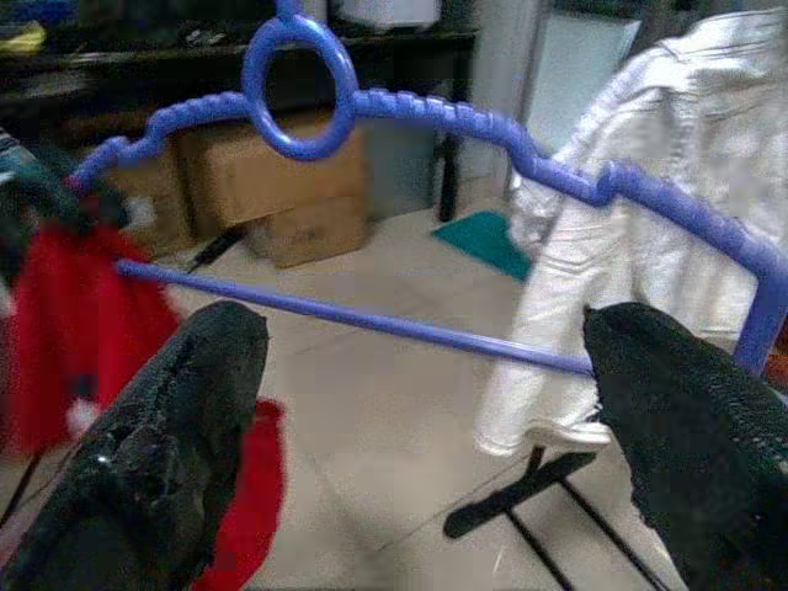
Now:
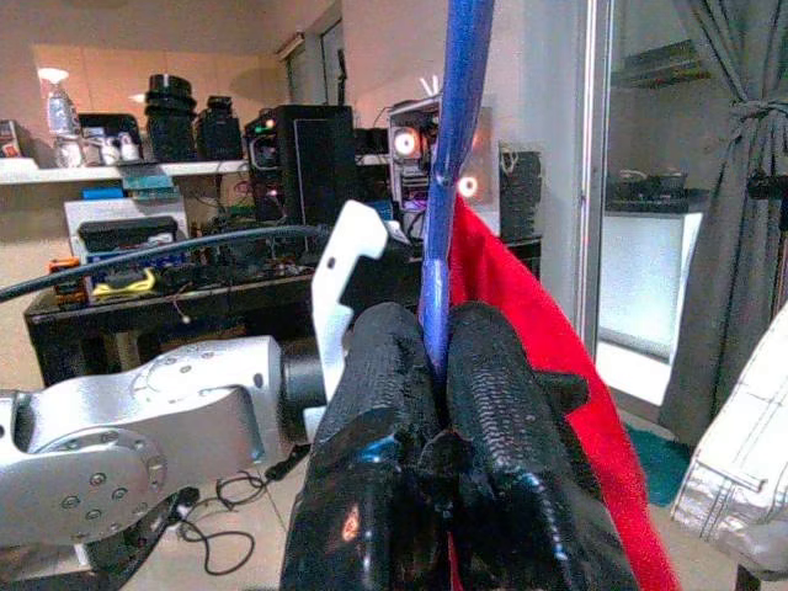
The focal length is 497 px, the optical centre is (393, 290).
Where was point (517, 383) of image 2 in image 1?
on the gripper
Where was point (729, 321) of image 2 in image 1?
hidden
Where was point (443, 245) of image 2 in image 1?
moved
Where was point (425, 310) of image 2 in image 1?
moved
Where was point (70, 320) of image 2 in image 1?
out of view
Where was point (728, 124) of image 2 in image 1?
out of view
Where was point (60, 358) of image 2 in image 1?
out of view
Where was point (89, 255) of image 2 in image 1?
out of view
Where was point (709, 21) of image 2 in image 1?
out of view
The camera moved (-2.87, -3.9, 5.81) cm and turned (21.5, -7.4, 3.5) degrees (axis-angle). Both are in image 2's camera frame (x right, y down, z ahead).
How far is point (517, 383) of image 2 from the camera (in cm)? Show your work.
Same point in image 1: it moves with the camera, so can't triangulate
Estimated depth ≈ 6.6 cm
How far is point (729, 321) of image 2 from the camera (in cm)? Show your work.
Same point in image 1: hidden, so can't triangulate
Estimated depth ≈ 116.3 cm
